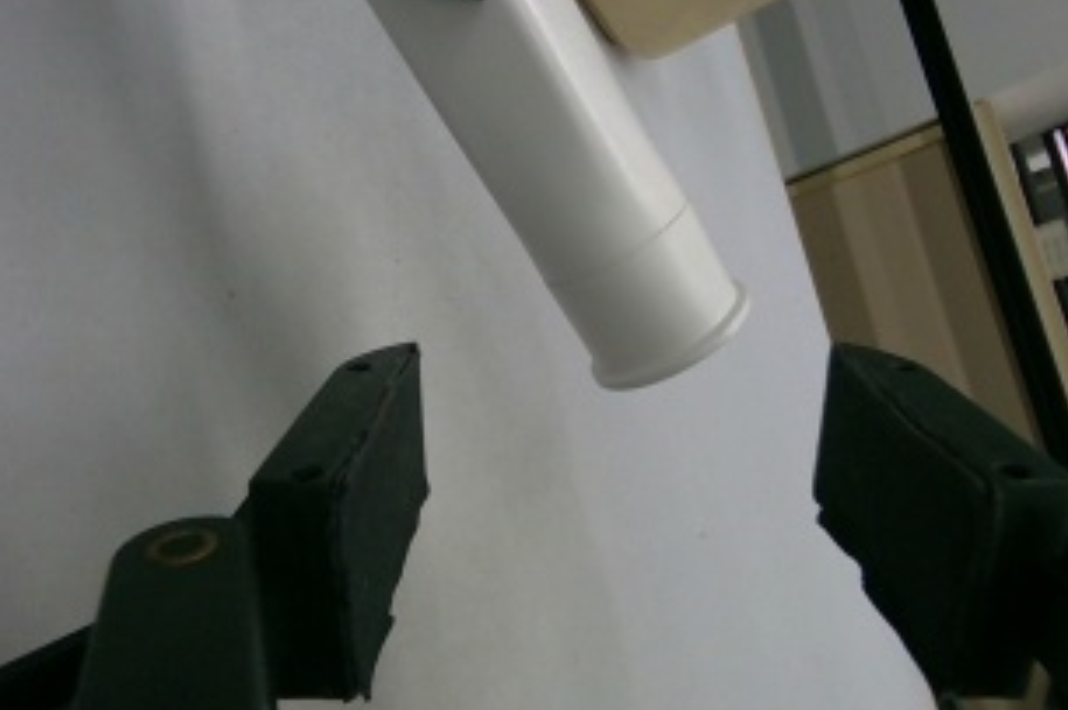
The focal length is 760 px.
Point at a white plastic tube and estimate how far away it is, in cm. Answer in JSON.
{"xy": [505, 61], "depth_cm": 9.3}
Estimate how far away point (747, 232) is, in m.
0.366
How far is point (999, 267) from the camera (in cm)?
99.2
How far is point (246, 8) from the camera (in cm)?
14.5
